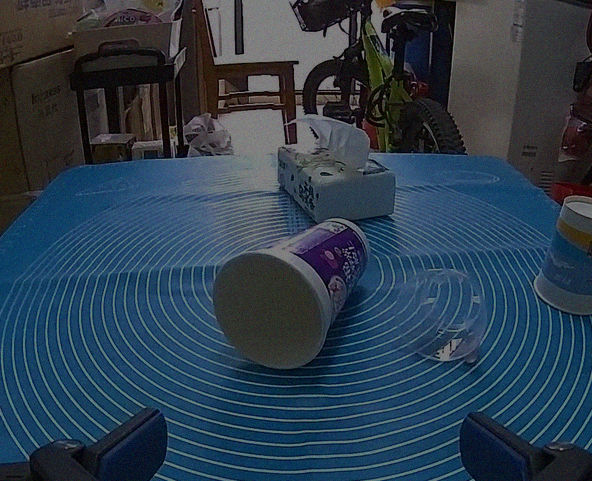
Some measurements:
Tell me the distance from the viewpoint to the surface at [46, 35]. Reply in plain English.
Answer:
Somewhere near 33 inches.
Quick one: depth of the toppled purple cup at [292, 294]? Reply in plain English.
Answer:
Looks like 12 inches.
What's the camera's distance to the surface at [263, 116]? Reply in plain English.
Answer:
Close to 101 inches.
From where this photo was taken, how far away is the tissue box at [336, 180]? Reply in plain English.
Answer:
20 inches.
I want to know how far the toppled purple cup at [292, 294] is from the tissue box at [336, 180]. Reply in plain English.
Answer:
I'd say 9 inches.
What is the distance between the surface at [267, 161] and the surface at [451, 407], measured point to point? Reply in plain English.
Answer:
About 19 inches.
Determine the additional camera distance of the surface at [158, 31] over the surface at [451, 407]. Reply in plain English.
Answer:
Just about 23 inches.
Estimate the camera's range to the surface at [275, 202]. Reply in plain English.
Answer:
Somewhere near 23 inches.
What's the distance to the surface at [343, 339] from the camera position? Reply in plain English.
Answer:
Roughly 14 inches from the viewpoint.
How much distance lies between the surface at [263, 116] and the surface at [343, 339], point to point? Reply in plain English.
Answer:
Somewhere around 92 inches.
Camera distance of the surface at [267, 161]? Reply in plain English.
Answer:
About 28 inches from the camera.
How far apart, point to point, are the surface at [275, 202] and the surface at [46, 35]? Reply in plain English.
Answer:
26 inches
